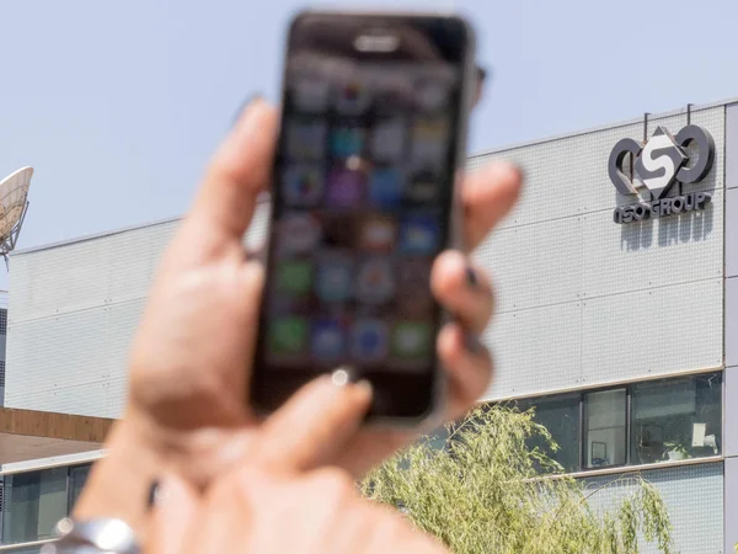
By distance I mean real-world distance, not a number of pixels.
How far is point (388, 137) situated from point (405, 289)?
22 cm

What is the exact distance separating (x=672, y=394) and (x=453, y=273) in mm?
27794

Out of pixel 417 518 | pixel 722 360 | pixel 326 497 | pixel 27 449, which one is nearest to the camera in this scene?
pixel 326 497

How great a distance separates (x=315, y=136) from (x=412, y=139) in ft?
0.43

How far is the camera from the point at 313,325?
2.62 m

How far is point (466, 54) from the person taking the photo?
274 cm

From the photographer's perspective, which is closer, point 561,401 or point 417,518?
point 417,518

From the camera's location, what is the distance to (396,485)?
24.2 m

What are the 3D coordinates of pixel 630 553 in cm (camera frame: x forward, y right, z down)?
(2501, 329, 348)

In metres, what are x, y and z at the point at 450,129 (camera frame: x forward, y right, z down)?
(2.68, 0.11, -0.20)

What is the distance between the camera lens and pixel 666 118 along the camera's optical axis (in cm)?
3015

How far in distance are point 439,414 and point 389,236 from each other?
24cm

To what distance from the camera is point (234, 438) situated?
2661 mm

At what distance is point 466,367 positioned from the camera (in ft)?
8.41

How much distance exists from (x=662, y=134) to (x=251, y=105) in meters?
27.7

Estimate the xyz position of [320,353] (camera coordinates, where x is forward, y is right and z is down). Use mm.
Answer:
(2616, -64, 102)

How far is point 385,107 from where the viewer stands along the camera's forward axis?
270 cm

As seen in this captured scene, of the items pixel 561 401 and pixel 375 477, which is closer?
pixel 375 477

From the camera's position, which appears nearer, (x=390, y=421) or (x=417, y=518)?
(x=390, y=421)

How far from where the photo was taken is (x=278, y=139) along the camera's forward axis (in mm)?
2682

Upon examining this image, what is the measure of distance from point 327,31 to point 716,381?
26989mm

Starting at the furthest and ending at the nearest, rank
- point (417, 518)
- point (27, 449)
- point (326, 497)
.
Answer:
point (27, 449) → point (417, 518) → point (326, 497)

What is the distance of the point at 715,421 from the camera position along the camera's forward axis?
29.1 m
